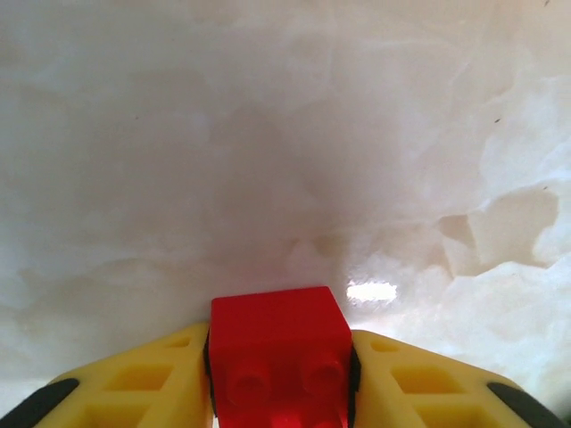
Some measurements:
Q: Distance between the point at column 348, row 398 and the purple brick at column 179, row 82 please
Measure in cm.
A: can't see any purple brick
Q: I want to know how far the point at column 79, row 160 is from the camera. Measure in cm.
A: 7.5
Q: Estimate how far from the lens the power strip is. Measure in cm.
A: not in frame
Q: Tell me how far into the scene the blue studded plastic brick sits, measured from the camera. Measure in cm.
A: blue studded plastic brick not found
